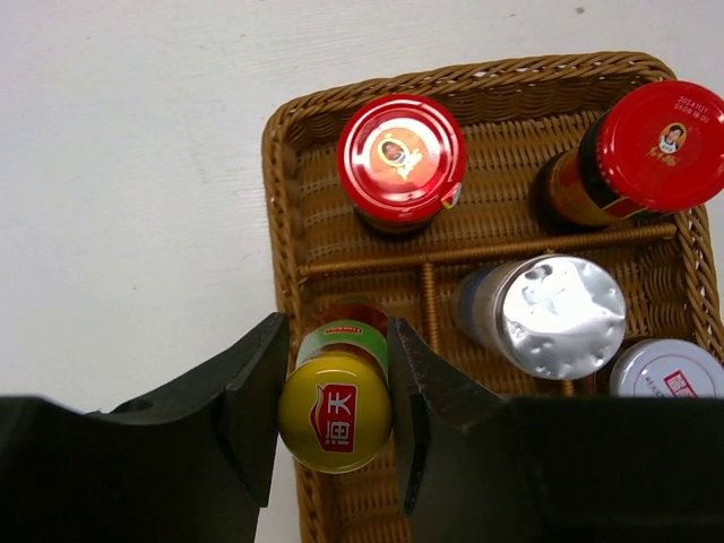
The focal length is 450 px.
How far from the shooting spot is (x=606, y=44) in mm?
365

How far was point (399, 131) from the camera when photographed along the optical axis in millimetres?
224

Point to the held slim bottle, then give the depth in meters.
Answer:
[335, 413], 0.118 meters

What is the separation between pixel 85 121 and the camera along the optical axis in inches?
15.08

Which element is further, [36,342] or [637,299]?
[36,342]

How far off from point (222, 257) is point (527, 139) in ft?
0.88

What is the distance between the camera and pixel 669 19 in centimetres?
36.3

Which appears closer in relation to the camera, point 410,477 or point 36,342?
point 410,477

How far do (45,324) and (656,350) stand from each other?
0.46 m

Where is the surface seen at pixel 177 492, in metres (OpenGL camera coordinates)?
(-0.025, -0.030, -0.062)

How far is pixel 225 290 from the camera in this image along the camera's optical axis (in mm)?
370

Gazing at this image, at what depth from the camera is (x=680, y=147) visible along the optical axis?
0.22m

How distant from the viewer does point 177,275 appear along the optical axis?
373 millimetres

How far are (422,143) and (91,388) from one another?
33.8 cm

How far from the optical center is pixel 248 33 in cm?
38.0

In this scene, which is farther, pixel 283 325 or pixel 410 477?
pixel 283 325

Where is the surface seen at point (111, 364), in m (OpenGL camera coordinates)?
(-0.204, -0.075, -0.372)

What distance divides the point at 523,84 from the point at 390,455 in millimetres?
295
